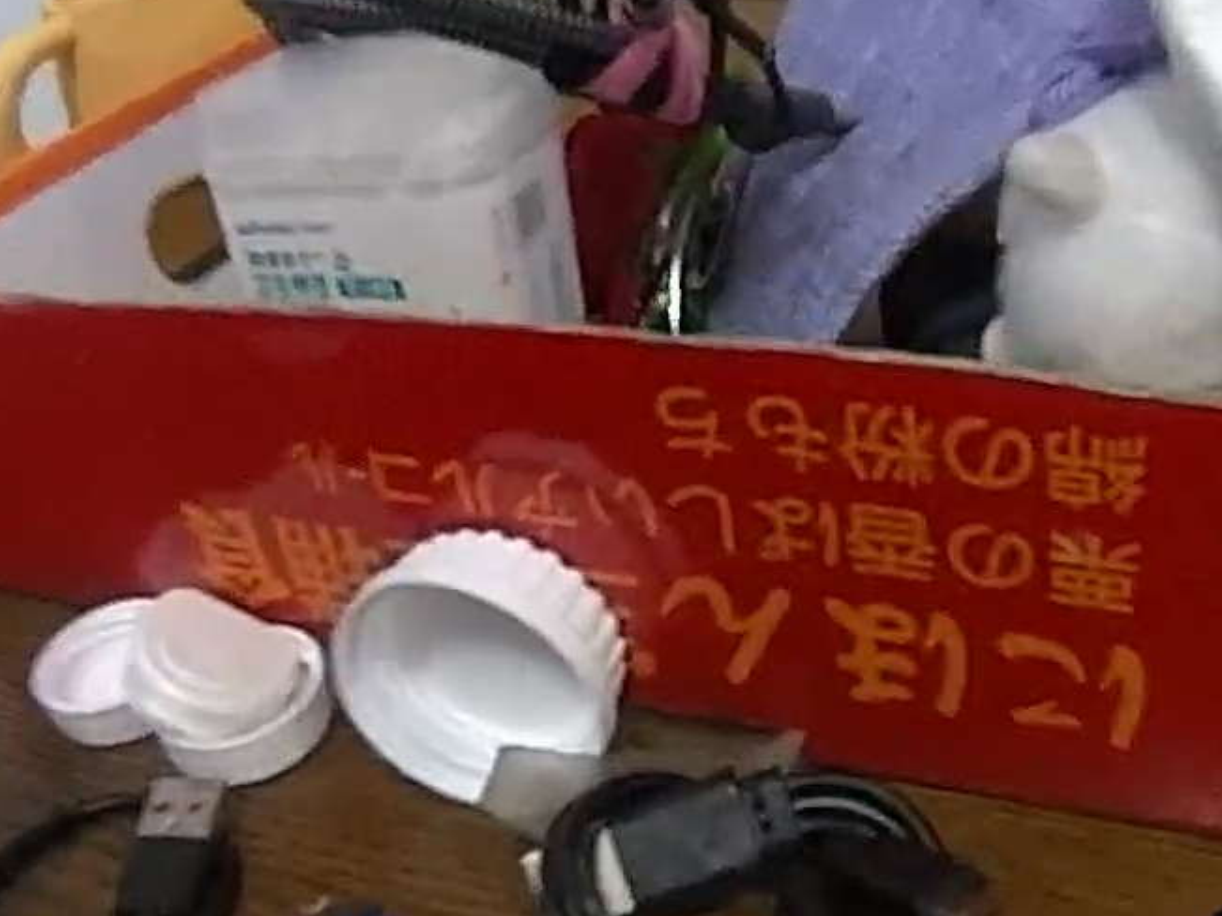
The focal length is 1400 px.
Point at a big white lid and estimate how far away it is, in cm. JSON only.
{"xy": [487, 654], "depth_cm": 19.1}
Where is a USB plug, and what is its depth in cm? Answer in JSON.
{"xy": [175, 834], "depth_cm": 19.0}
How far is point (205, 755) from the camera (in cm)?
20.3
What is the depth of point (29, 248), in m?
0.259
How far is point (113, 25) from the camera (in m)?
0.418
